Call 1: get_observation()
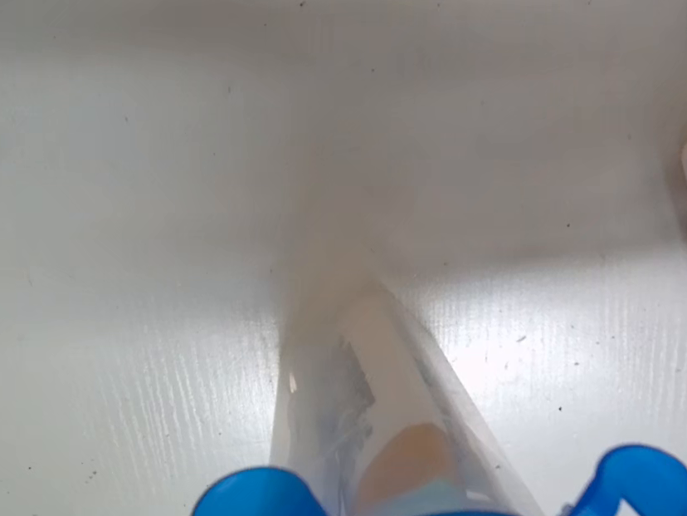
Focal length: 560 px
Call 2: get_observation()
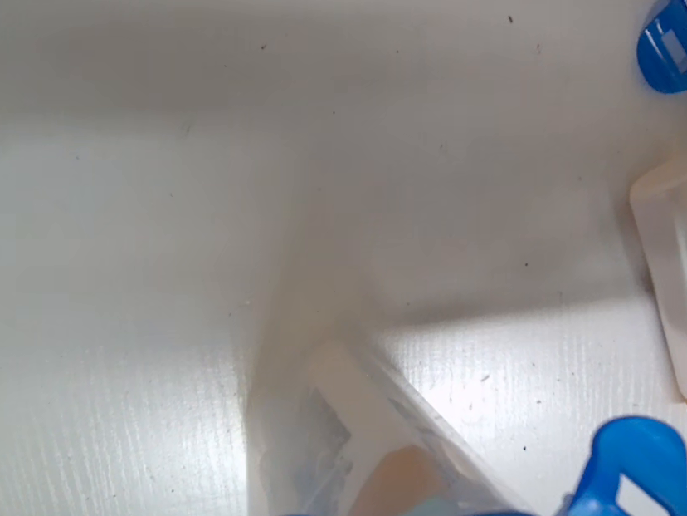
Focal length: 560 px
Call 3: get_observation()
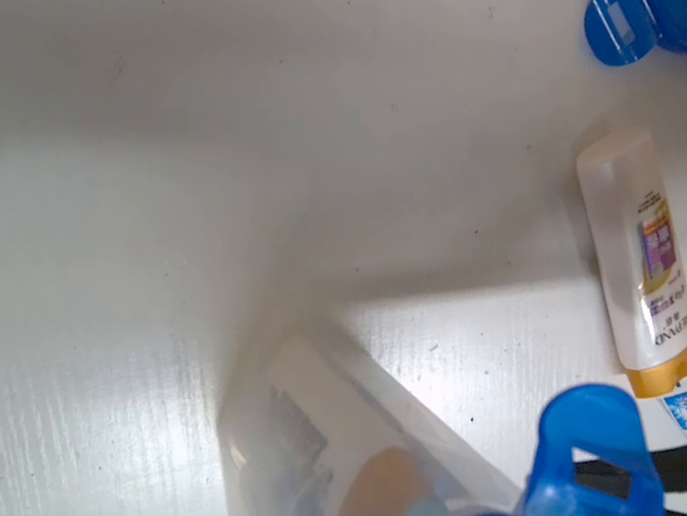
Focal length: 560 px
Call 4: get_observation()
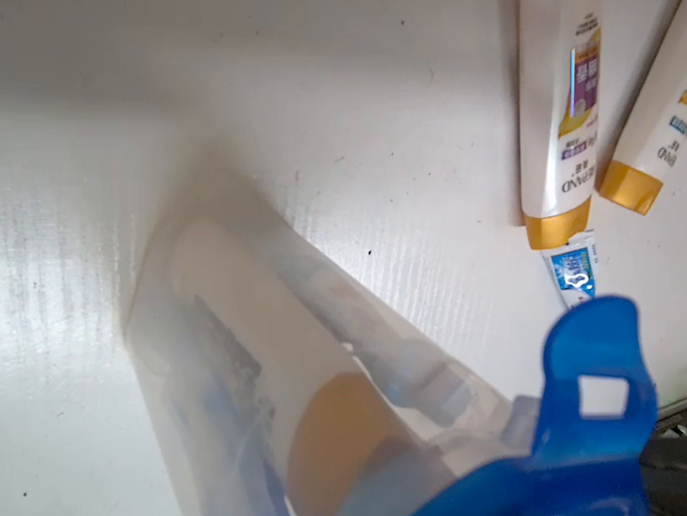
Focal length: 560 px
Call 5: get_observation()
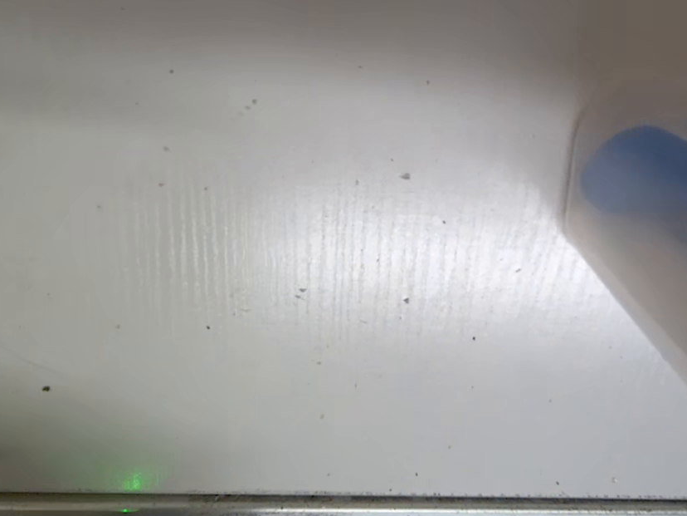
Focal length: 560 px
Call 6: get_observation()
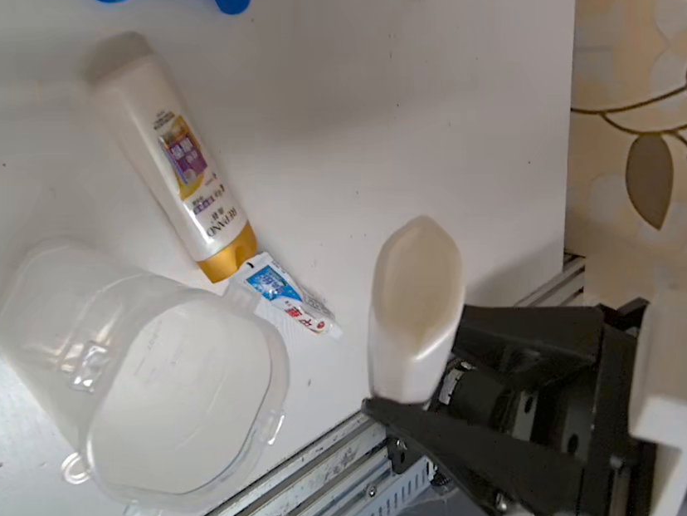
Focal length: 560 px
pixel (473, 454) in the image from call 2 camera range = 24.9 centimetres
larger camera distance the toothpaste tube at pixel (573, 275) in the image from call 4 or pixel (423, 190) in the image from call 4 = the toothpaste tube at pixel (573, 275) in the image from call 4
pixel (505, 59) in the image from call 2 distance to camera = 21.8 centimetres
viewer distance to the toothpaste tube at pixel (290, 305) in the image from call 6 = 40.0 centimetres
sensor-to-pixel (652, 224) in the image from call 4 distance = 33.5 centimetres
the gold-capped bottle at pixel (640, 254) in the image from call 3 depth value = 23.5 centimetres
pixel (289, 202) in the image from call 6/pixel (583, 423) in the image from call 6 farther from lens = pixel (289, 202) in the image from call 6
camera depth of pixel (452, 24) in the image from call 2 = 21.2 centimetres
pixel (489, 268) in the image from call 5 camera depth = 19.9 centimetres
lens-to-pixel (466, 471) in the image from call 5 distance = 23.6 centimetres
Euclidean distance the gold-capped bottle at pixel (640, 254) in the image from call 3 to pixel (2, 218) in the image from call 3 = 24.3 centimetres
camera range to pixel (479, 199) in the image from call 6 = 54.1 centimetres
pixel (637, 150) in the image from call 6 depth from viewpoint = 65.7 centimetres
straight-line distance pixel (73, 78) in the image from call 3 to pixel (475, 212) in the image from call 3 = 15.3 centimetres
